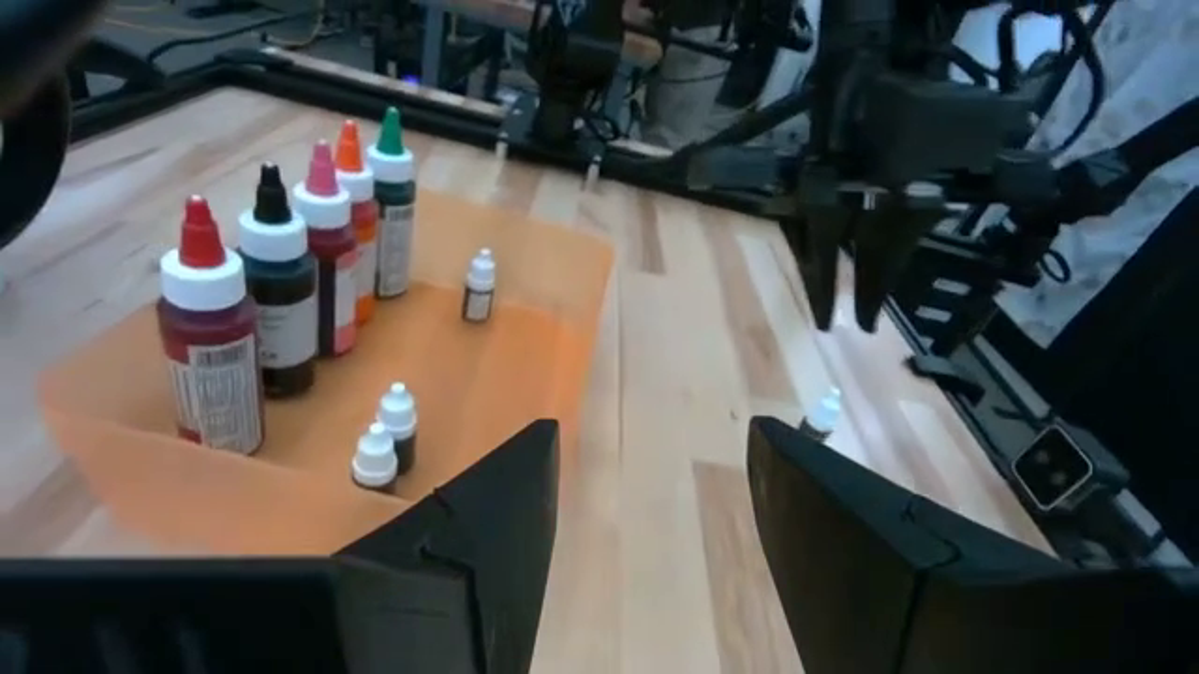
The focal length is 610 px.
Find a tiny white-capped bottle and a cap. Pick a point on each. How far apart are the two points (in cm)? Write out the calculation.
Tiny white-capped bottle: pixel (480, 274), depth ≈ 39.9 cm
Cap: pixel (201, 268), depth ≈ 22.8 cm
Difference across the image ≈ 7.4 cm
Depth difference = 39.9 - 22.8 = 17.1 cm
Distance = sqrt(difference across the image^2 + depth difference^2) = sqrt(7.4^2 + 17.1^2) = 18.6 cm
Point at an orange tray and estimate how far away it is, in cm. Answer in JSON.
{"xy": [493, 375], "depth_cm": 37.9}
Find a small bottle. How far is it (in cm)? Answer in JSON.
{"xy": [207, 306], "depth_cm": 23.2}
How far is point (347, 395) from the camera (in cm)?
33.4
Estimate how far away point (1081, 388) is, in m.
2.156
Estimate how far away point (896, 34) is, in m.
0.298
